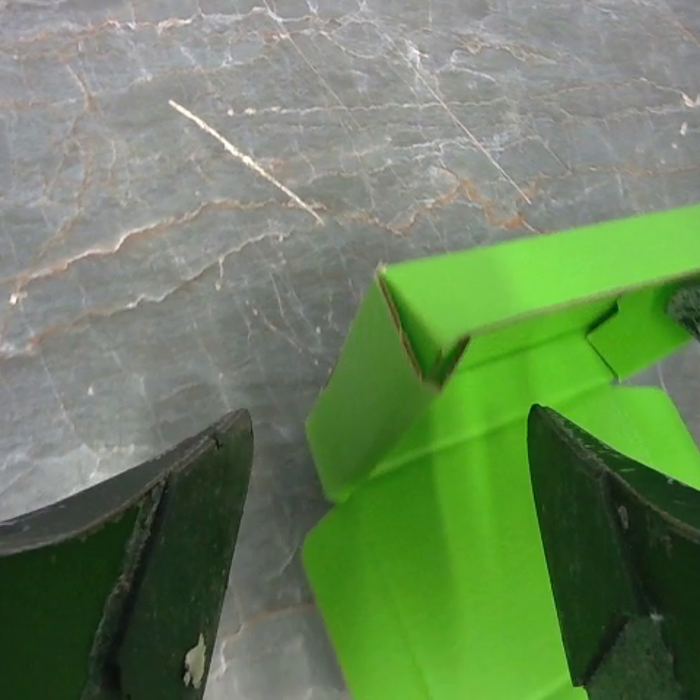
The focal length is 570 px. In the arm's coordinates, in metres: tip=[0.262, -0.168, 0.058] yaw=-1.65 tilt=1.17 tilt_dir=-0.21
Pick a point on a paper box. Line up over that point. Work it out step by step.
Paper box: pixel (425, 562)
Where the gripper would land: (387, 426)
Error right in the image ≈ 0.018 m
Error up in the image ≈ -0.035 m
Image right, in the arm's axes = (cos(yaw), sin(yaw)) = (cos(-1.65), sin(-1.65)) = (-0.079, -0.997)
Image up, in the arm's axes = (-sin(yaw), cos(yaw)) = (0.997, -0.079)
Move = error right × image right + error up × image up = 0.018 × (-0.079, -0.997) + (-0.035) × (0.997, -0.079) = (-0.036, -0.015) m
Goal = tip + move = (0.262, -0.168) + (-0.036, -0.015) = (0.226, -0.183) m
Distance to move = √((-0.036)² + (-0.015)²) = 0.039 m
Lined up to begin with (within 0.02 m)? 0.039 ≥ 0.02, so no
